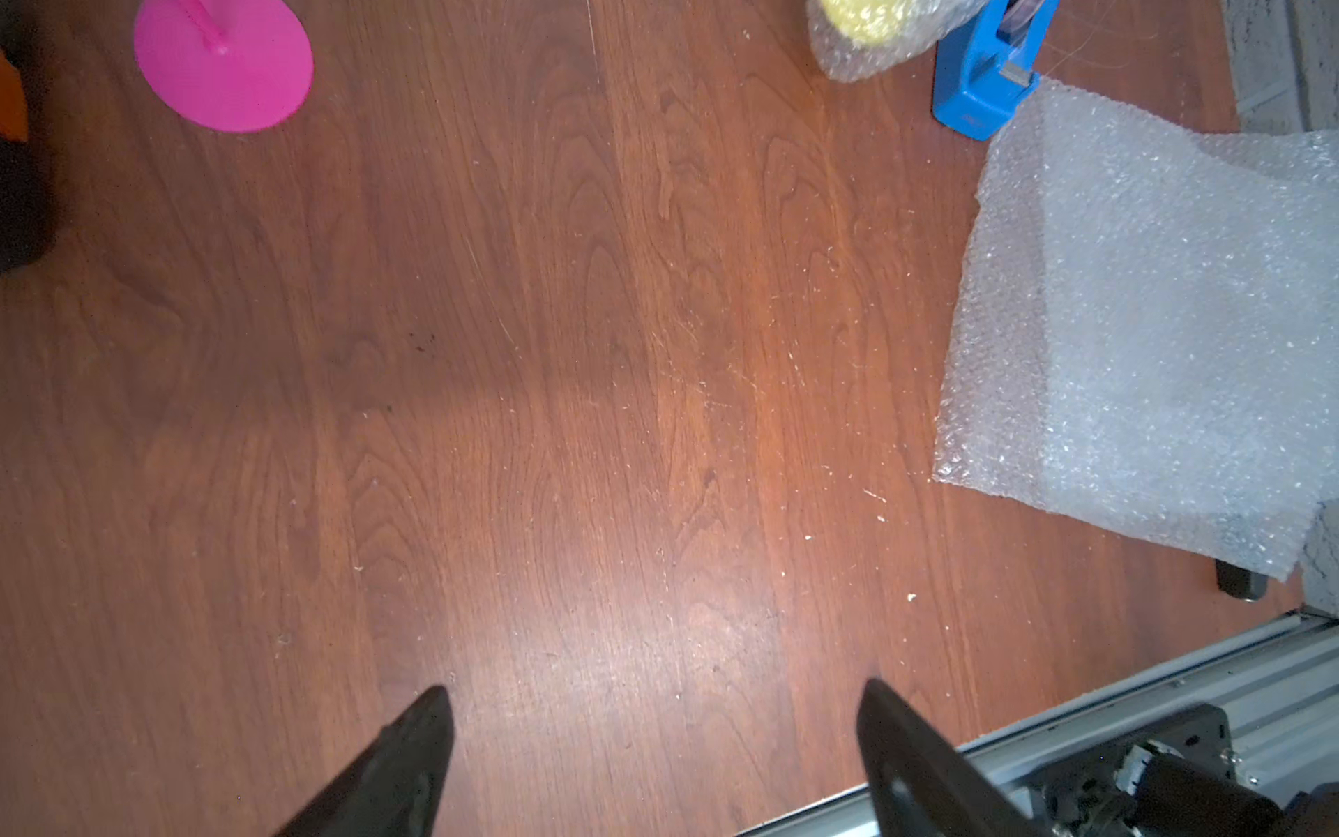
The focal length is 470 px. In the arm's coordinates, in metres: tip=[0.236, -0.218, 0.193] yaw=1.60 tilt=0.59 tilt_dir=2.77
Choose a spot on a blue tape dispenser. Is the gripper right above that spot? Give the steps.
Blue tape dispenser: pixel (987, 79)
Going straight down, the gripper lands at: (583, 545)
Error right in the picture ≈ 0.260 m
Error up in the picture ≈ 0.279 m
Picture right, in the arm's axes = (cos(yaw), sin(yaw)) = (cos(1.60), sin(1.60)) = (-0.029, 1.000)
Picture up, in the arm's axes = (-sin(yaw), cos(yaw)) = (-1.000, -0.029)
Move = error right × picture right + error up × picture up = 0.260 × (-0.029, 1.000) + 0.279 × (-1.000, -0.029) = (-0.287, 0.252) m
Goal = tip + move = (0.236, -0.218) + (-0.287, 0.252) = (-0.051, 0.034) m
Distance to move = √((-0.287)² + 0.252²) = 0.382 m
Lined up (within 0.02 m)? 0.382 ≥ 0.02, so no
